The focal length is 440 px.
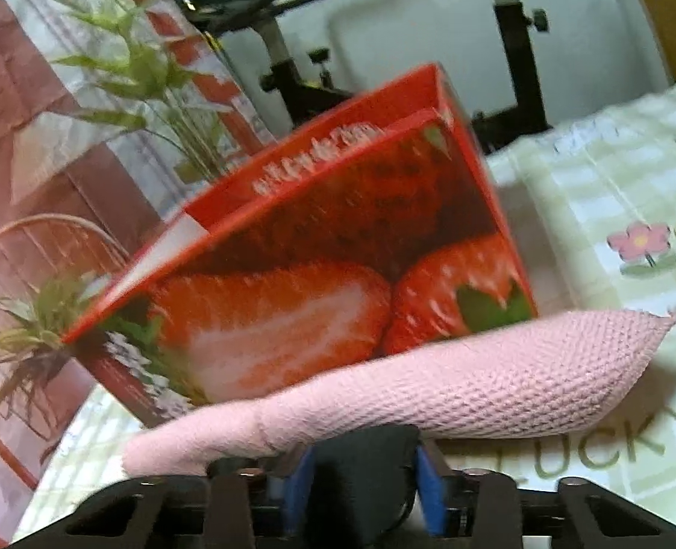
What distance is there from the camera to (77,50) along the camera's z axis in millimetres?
741

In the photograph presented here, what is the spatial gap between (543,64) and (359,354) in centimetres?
115.5

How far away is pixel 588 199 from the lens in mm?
295

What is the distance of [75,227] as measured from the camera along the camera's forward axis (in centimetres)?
71.1

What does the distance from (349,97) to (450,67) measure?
0.338m

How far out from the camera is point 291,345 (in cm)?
24.6

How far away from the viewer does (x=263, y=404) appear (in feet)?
0.792

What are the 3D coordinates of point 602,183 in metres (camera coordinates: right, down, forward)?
(0.202, -0.078, 0.302)

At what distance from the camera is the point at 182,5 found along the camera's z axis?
137.4 centimetres

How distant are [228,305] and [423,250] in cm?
10.8

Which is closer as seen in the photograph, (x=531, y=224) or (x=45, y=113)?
(x=531, y=224)

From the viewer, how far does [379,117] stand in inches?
15.21

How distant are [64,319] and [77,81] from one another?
479 millimetres

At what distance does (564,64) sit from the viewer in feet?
3.328

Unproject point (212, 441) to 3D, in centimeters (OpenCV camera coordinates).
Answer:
(-7.5, 9.6, 24.6)

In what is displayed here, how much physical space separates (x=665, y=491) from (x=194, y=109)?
3.460ft

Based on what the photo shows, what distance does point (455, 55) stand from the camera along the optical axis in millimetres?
1145

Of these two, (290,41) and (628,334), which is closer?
(628,334)

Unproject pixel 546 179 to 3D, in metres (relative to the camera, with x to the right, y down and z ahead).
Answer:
(0.179, -0.088, 0.358)

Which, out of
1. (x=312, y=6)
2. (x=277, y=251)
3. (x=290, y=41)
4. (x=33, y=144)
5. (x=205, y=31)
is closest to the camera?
(x=277, y=251)

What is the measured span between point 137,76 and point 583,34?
108.4 centimetres

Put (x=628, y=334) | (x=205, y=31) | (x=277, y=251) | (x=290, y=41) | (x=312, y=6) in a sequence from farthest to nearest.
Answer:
(x=290, y=41) > (x=312, y=6) > (x=205, y=31) > (x=277, y=251) > (x=628, y=334)

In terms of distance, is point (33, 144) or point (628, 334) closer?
point (628, 334)
